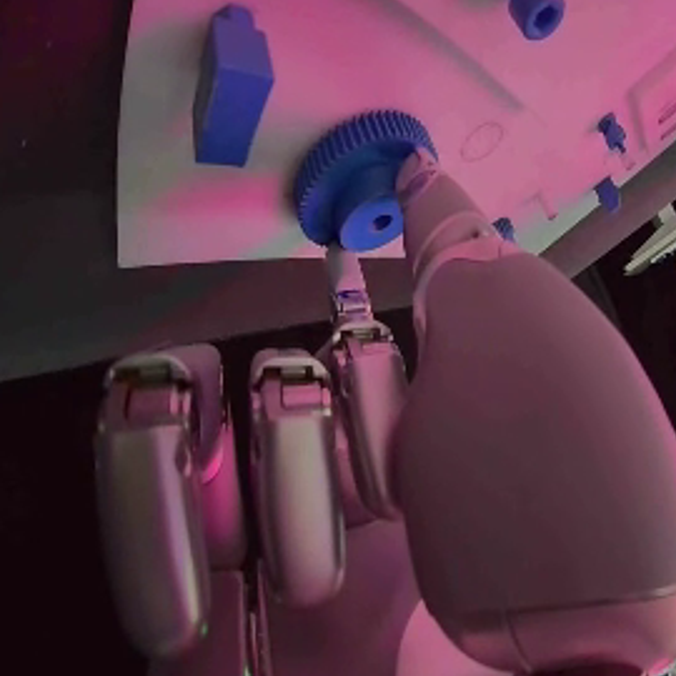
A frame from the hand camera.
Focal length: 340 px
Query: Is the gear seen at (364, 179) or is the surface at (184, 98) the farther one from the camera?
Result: The gear seen at (364, 179).
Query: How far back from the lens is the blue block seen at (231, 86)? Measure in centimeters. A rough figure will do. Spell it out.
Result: Six centimetres.
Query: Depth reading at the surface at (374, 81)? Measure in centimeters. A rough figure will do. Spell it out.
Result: Ten centimetres.
